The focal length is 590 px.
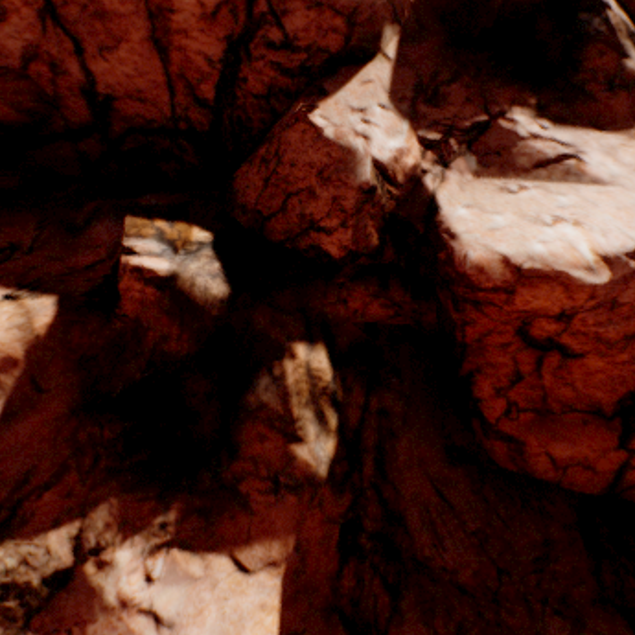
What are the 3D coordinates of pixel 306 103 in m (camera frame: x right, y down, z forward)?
(-0.32, -6.30, 16.58)

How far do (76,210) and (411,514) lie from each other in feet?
41.6

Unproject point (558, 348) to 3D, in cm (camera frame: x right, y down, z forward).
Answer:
(586, 67, 1444)

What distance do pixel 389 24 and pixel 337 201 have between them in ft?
21.7

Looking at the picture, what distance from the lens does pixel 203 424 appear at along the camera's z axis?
1459 cm

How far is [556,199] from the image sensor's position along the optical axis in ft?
50.9

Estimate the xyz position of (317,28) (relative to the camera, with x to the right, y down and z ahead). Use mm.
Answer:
(2, -9073, 17424)

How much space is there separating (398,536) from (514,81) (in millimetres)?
13732

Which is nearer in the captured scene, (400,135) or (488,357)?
(488,357)

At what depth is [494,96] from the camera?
17706 millimetres

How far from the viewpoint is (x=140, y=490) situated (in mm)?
13938

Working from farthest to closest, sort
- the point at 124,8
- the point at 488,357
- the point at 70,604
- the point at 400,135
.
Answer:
the point at 124,8
the point at 400,135
the point at 488,357
the point at 70,604

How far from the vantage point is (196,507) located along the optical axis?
45.7 ft

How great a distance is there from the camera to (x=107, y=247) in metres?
16.1

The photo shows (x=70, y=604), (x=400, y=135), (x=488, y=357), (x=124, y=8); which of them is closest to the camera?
(x=70, y=604)

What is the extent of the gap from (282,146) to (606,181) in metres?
9.14

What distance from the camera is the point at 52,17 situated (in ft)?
60.2

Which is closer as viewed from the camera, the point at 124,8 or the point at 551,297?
the point at 551,297

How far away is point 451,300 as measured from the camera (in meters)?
14.6

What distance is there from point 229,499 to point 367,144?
370 inches

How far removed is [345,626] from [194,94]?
15683 mm

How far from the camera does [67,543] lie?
13425 millimetres
